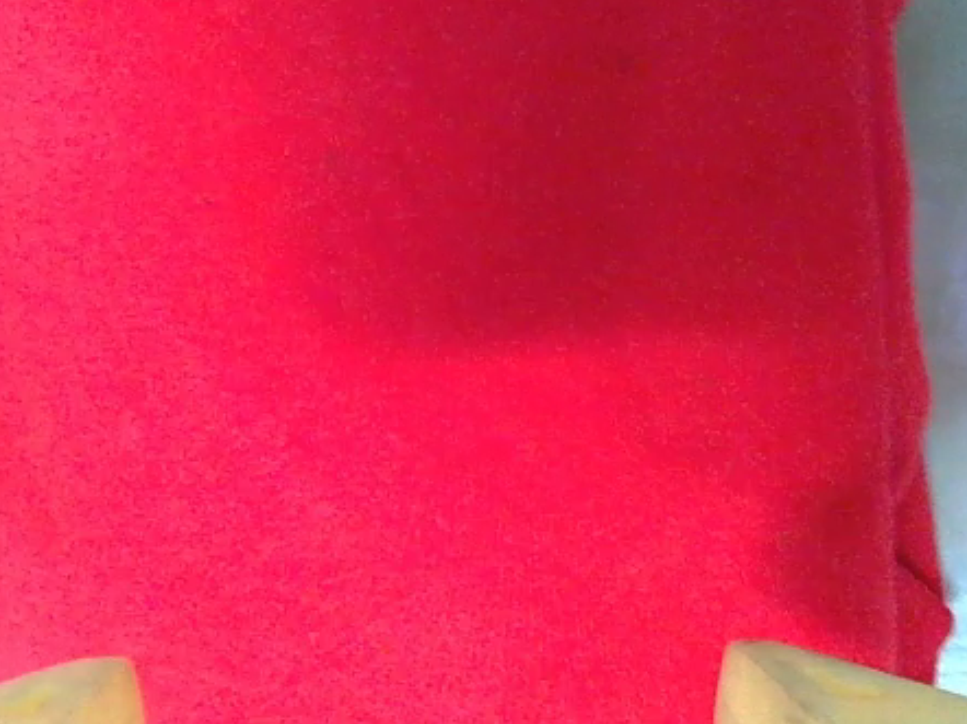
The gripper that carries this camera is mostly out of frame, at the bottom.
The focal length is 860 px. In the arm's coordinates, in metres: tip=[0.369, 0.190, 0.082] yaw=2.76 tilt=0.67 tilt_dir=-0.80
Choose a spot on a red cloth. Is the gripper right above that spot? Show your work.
Red cloth: pixel (390, 219)
Going straight down, the gripper lands at: (612, 543)
Offset right in the image ≈ -0.037 m
Offset up in the image ≈ 0.050 m
Image right, in the arm's axes = (cos(yaw), sin(yaw)) = (cos(2.76), sin(2.76)) = (-0.928, 0.372)
Image up, in the arm's axes = (-sin(yaw), cos(yaw)) = (-0.372, -0.928)
Move = offset right · image right + offset up · image up = -0.037 · (-0.928, 0.372) + 0.050 · (-0.372, -0.928) = (0.016, -0.060) m
New position = tip + move = (0.369, 0.190) + (0.016, -0.060) = (0.385, 0.130) m
Distance to move = √(0.016² + (-0.060)²) = 0.062 m
Lined up (within 0.02 m)? 0.062 ≥ 0.02, so no
